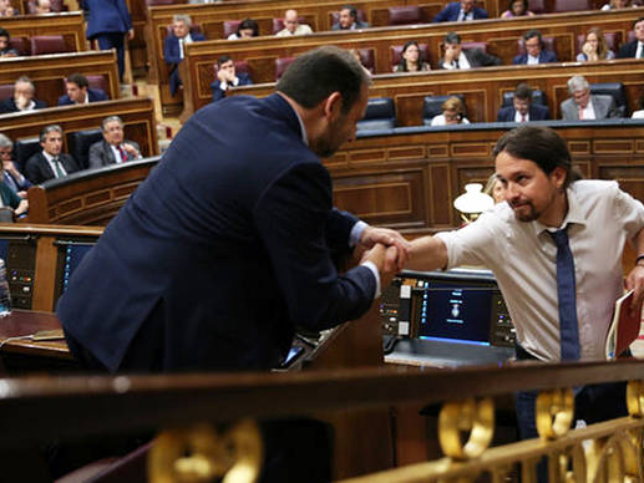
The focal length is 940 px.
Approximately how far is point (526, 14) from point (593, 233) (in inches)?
283

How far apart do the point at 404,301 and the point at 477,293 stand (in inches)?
10.0

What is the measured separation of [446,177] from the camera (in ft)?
20.7

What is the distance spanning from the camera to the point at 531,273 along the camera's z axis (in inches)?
81.7

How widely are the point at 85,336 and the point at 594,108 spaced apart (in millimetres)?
5518

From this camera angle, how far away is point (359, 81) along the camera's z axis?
5.34ft

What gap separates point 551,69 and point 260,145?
18.6 feet

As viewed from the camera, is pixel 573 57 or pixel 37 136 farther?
pixel 573 57

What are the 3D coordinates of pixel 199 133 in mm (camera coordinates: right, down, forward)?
(-203, -179, 1562)

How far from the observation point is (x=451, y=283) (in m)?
2.99

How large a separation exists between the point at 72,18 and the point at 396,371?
8944mm

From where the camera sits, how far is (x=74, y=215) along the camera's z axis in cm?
515

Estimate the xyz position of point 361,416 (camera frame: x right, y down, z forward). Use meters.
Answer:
(0.09, 0.41, 2.20)

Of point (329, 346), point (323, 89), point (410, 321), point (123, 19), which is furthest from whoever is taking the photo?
point (123, 19)

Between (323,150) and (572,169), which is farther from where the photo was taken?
(572,169)

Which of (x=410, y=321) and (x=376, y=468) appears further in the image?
(x=410, y=321)

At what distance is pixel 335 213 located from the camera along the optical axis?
1.92 m

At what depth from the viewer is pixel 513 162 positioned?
6.81ft

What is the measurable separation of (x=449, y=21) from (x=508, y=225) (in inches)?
282

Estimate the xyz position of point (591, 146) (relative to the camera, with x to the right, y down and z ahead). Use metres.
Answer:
(1.67, -0.59, 5.79)

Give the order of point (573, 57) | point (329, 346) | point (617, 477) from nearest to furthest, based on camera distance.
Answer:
point (617, 477), point (329, 346), point (573, 57)

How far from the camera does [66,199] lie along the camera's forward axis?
5.07m

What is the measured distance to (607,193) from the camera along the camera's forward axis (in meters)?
2.14
